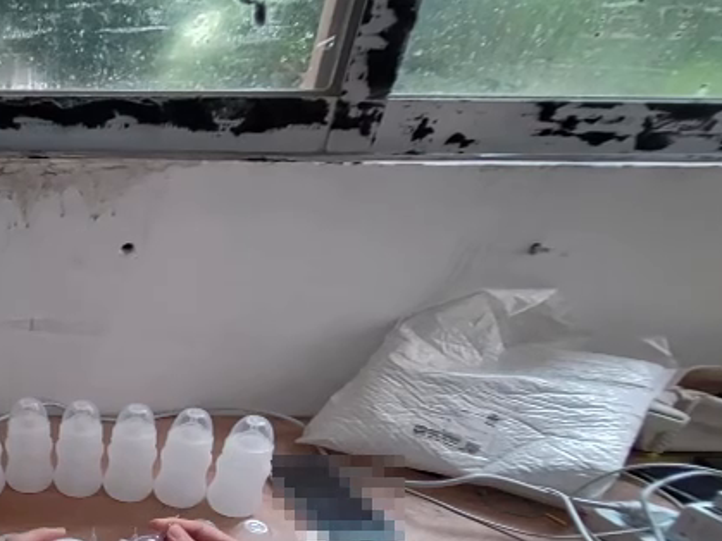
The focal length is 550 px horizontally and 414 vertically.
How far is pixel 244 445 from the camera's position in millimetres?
503

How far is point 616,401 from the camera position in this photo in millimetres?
758

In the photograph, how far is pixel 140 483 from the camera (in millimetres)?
491

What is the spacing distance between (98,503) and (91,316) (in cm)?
29.2

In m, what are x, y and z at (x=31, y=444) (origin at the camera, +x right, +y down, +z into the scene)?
(-0.270, 0.204, 0.436)

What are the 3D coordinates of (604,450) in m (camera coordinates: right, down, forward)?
(0.223, 0.238, 0.689)

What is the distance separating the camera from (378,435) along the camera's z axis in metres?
0.68

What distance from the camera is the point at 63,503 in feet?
1.50

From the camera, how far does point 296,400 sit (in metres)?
0.78

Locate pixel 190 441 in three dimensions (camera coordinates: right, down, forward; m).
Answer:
(-0.126, 0.200, 0.492)

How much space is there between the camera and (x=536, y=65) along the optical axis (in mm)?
859

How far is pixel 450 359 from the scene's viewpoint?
820 millimetres

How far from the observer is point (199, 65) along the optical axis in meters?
0.65
